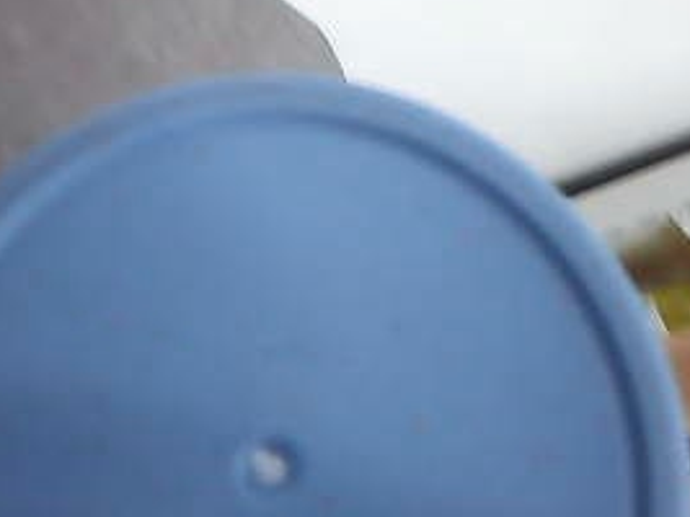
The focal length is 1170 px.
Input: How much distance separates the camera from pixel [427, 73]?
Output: 120.7 centimeters
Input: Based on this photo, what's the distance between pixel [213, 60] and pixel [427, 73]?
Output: 42.7 centimeters
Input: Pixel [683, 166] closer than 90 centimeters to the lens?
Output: no
